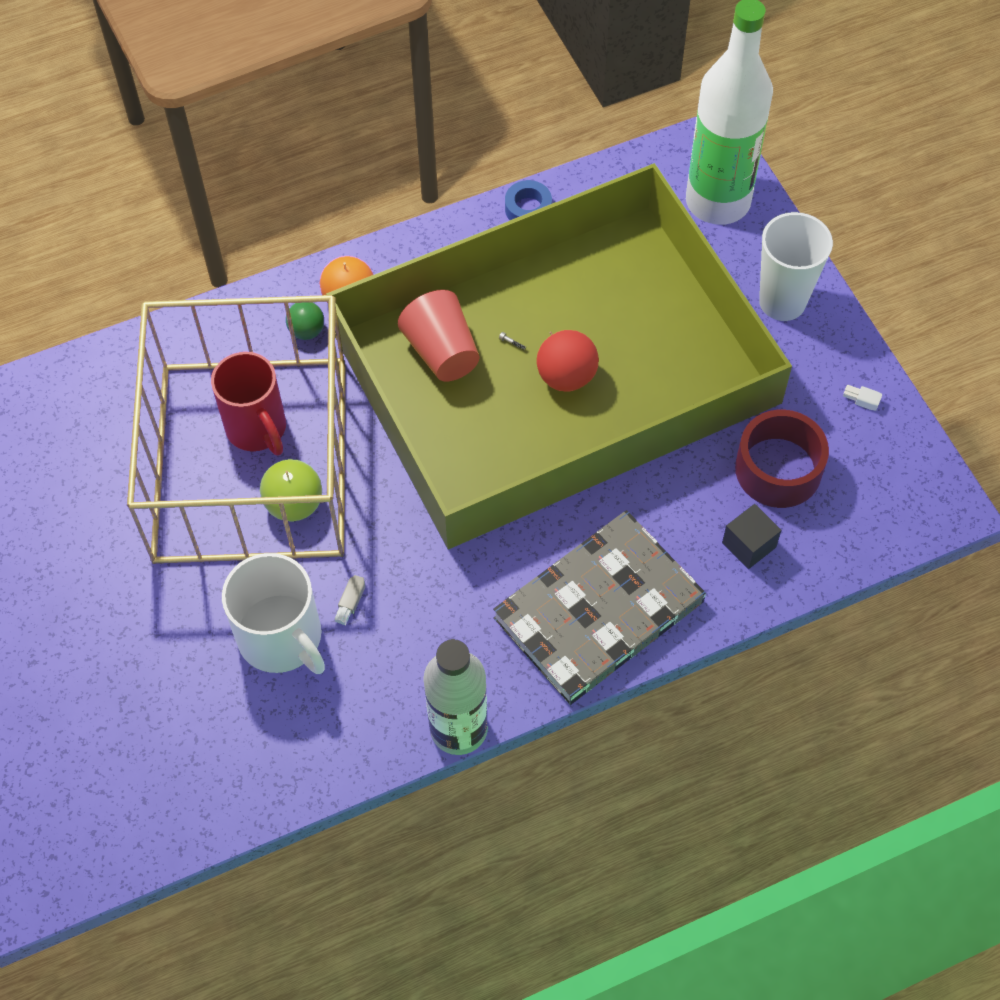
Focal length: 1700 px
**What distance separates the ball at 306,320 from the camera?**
6.1 ft

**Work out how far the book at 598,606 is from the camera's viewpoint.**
5.6 ft

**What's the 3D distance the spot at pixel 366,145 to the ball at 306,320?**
3.7 ft

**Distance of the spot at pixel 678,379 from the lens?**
6.1 ft

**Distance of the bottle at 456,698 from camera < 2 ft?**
no

